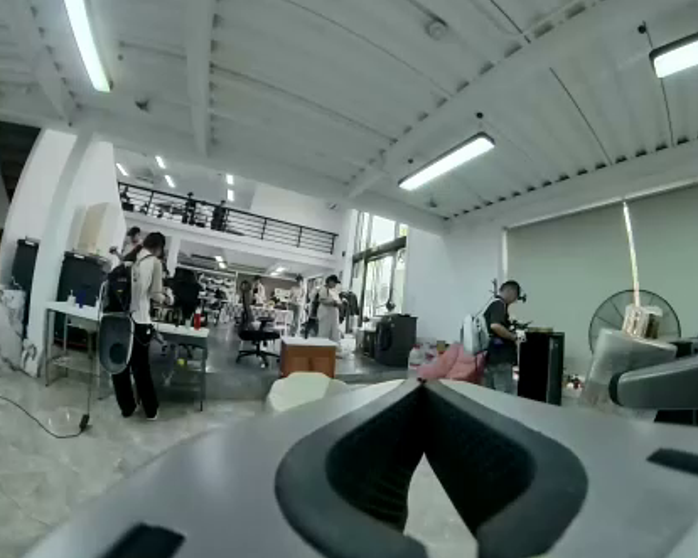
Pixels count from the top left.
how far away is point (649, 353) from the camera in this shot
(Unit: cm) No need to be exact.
Measured from the camera, point (649, 353) is 9 cm away.
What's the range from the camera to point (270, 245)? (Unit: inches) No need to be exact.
The distance between the lens and point (270, 245) is 241 in.
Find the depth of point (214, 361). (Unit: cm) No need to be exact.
The range from the camera to point (214, 361) is 344 cm.
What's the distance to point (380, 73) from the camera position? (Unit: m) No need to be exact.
Relative to the camera, point (380, 73) sits at a depth of 1.59 m.
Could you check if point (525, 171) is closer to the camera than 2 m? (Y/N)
N
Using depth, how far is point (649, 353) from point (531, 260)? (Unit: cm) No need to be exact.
The distance from point (649, 353) to point (531, 260) is 377 cm.
